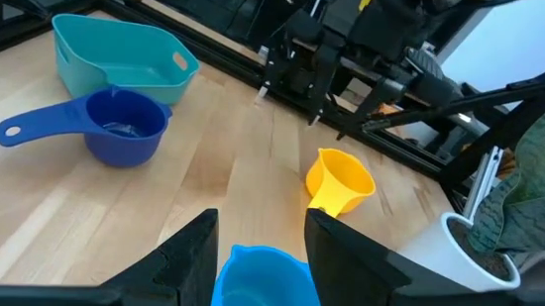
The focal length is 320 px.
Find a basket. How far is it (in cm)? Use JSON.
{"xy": [80, 66], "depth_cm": 31.5}
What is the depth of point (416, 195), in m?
0.549
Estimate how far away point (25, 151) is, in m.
0.275
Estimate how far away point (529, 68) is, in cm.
242.1
